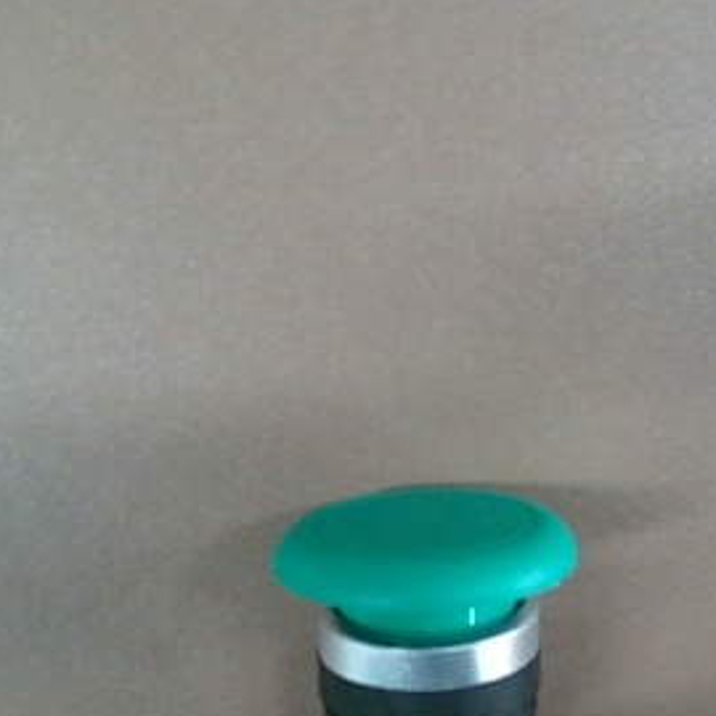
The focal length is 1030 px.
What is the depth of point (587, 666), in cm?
15.4
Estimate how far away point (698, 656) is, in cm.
15.5
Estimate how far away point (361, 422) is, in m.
0.148
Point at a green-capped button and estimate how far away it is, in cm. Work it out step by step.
Location: (417, 563)
Opposite edges: (274, 566), (574, 566)
Span in pixels = 574 - 274 = 300 px
Actual span ≈ 3.8 cm
Distance = focal length · actual span / span in pixels = 1030 · 3.8 / 300 = 13.0 cm
